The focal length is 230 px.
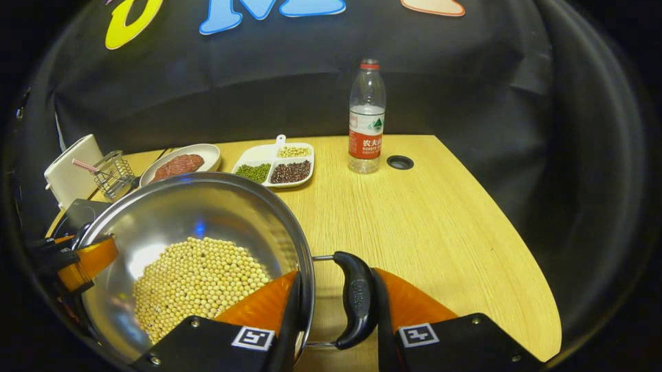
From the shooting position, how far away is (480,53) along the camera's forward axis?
35.7cm

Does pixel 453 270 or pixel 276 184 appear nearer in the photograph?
pixel 453 270

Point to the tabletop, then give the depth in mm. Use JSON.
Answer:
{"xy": [440, 239], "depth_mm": 261}

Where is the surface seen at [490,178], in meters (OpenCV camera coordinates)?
(0.508, -0.023, 0.575)

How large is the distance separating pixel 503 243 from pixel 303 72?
52.8cm

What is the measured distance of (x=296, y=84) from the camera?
0.450 meters

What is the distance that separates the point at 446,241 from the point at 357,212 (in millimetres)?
136

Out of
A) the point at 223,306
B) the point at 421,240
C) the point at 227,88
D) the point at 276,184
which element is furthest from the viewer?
the point at 227,88

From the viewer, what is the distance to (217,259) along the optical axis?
0.186 meters

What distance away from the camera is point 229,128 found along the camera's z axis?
513 mm

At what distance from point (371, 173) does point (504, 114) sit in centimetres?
45.4

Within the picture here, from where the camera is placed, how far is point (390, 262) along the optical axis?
0.240 metres

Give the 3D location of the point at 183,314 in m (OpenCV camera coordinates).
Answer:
(-0.127, 0.127, 0.128)

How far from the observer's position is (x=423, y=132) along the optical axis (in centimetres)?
52.4

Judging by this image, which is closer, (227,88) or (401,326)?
(401,326)

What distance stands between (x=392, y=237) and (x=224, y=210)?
0.205m

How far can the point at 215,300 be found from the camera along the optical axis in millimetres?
149

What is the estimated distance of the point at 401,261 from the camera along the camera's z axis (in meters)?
0.240
